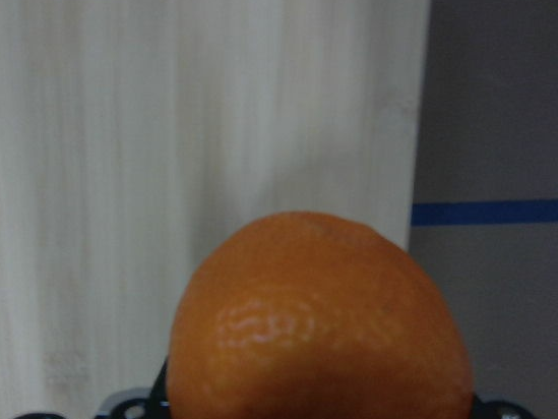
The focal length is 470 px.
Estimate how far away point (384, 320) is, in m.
0.099
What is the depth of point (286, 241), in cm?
11.4
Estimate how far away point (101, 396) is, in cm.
21.2
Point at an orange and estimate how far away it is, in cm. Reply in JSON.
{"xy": [314, 335], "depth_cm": 9.4}
